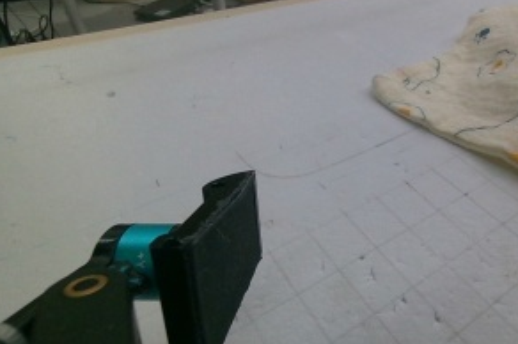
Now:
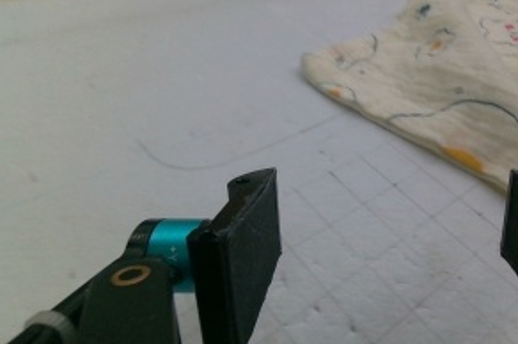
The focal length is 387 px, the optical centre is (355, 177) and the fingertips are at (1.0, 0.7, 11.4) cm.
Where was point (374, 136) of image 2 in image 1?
[443, 150]
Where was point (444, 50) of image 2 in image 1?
[505, 68]
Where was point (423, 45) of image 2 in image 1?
[484, 65]
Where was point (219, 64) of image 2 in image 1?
[298, 87]
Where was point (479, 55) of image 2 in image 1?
out of view
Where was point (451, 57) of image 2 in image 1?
[513, 73]
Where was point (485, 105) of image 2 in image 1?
out of view
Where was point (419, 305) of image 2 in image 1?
[497, 302]
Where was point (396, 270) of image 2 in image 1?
[473, 270]
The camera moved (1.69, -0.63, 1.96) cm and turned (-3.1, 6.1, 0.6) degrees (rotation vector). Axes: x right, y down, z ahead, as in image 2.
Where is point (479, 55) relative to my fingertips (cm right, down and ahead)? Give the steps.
Match in image 1: out of view, so can't triangulate
Depth by eye ≈ 23.7 cm
Right of the camera = (x - centre x) × depth / focal length = (479 - 355) × 23.7 / 387 = 7.6 cm
Down from the camera = (y - centre y) × depth / focal length = (55 - 177) × 23.7 / 387 = -7.5 cm
From the fingertips = (right, down, depth) - fingertips = (7.6, -7.5, 23.7) - (1.0, 0.7, 11.4) = (6.6, -8.2, 12.3) cm
Between the fingers? no
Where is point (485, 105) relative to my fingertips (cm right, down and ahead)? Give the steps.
Match in image 1: out of view, so can't triangulate
Depth by eye ≈ 21.4 cm
Right of the camera = (x - centre x) × depth / focal length = (485 - 355) × 21.4 / 387 = 7.2 cm
Down from the camera = (y - centre y) × depth / focal length = (105 - 177) × 21.4 / 387 = -4.0 cm
From the fingertips = (right, down, depth) - fingertips = (7.2, -4.0, 21.4) - (1.0, 0.7, 11.4) = (6.2, -4.7, 10.0) cm
Between the fingers? no
